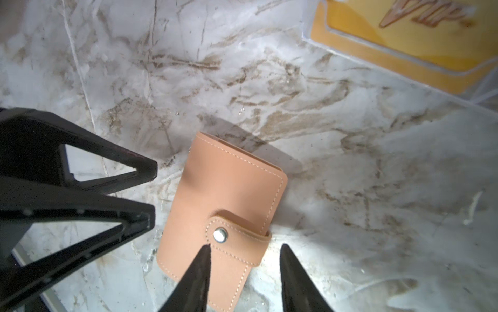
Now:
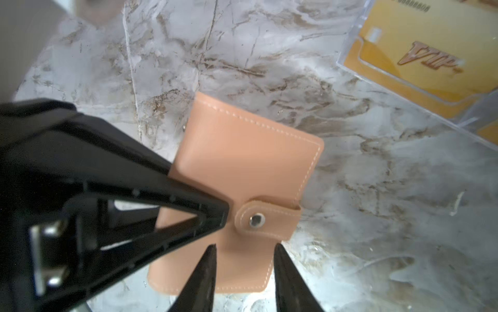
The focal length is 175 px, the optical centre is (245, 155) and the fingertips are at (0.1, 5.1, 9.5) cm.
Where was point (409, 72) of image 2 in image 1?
[396, 37]
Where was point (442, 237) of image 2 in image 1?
[454, 253]
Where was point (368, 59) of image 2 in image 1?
[340, 26]
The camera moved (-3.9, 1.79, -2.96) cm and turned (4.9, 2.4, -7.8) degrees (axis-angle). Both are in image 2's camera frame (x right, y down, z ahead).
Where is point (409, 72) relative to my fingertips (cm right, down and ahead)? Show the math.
In image 1: (396, 37)
Lens distortion: small
With the camera's turn undone = (396, 37) rotated by (-4.9, -2.4, 7.8) degrees = (390, 80)
Parallax in x = 390 - 409 = -19 px
Pixels from centre = 390 - 245 = 145 px
Depth = (focal length · move right - pixels from centre · move ahead) / parallax = (175 · (-3.9) - 145 · (-2.96)) / (-19) = (-682.5 - (-429.2)) / (-19) = -253.3 / (-19) = 13.3 cm
Right of the camera ≈ 12.5 cm
Down from the camera ≈ -5.8 cm
Offset = (right, down, depth) - fingertips = (12.5, -5.8, 13.3) - (0.1, 5.1, 9.5) = (12.4, -10.9, 3.8) cm
Is that point where the fingertips would close? no
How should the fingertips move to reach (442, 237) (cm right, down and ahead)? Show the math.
In image 1: (454, 253)
Lens distortion: small
With the camera's turn undone = (454, 253) rotated by (-4.9, -2.4, 7.8) degrees = (433, 296)
Parallax in y = 296 - 237 = 59 px
Pixels from centre = 296 - 155 = 141 px
Depth = (focal length · move down - pixels from centre · move ahead) / parallax = (175 · 1.79 - 141 · (-2.96)) / 59 = (313.25 - (-417.36)) / 59 = 730.61 / 59 = 12.4 cm
Right of the camera ≈ 14.1 cm
Down from the camera ≈ 5.5 cm
Offset = (right, down, depth) - fingertips = (14.1, 5.5, 12.4) - (0.1, 5.1, 9.5) = (14.0, 0.4, 2.9) cm
Is that point where the fingertips would close? no
